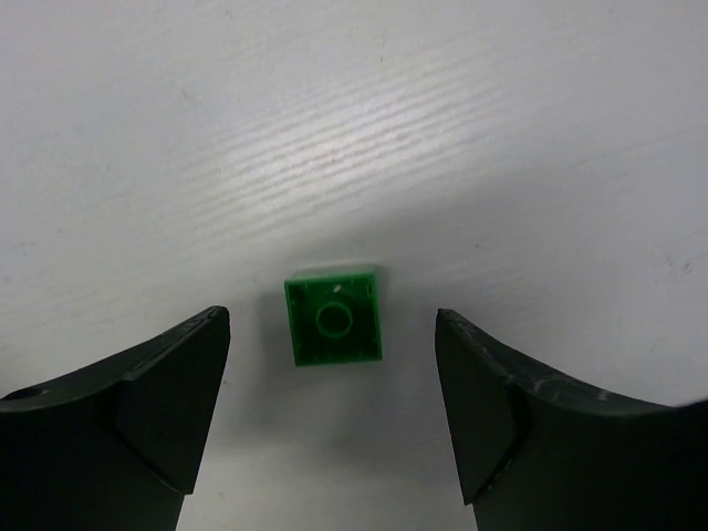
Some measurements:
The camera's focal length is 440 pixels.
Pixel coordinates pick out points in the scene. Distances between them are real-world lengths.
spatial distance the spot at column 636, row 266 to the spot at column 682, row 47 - 0.078 m
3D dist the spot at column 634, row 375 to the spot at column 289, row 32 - 0.188 m
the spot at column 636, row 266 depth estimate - 0.164 m
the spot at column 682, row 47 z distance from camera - 0.151 m
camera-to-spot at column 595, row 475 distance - 0.056 m
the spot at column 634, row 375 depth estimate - 0.170 m
